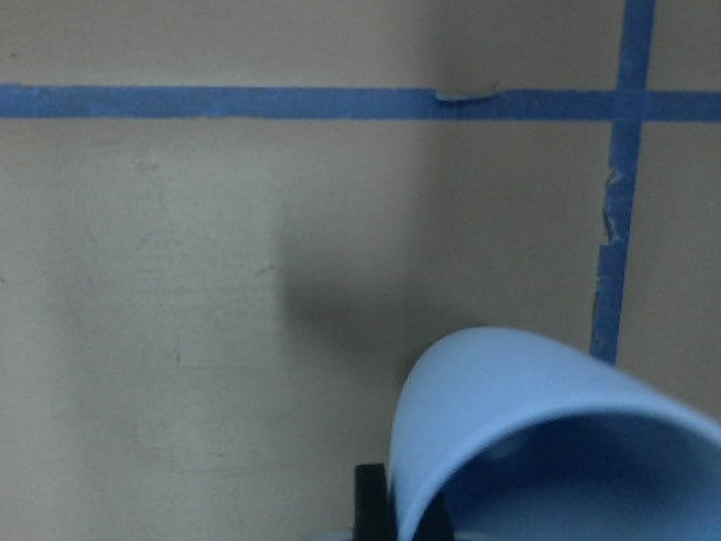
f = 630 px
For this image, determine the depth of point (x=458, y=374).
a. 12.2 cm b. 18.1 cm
b. 18.1 cm

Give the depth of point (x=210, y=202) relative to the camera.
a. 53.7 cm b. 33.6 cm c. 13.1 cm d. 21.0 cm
d. 21.0 cm

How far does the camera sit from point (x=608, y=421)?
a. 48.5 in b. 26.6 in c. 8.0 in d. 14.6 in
c. 8.0 in

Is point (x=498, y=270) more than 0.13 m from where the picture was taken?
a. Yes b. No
a. Yes

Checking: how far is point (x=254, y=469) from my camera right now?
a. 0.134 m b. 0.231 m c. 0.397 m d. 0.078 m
b. 0.231 m

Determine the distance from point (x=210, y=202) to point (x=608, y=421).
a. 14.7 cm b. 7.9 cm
a. 14.7 cm

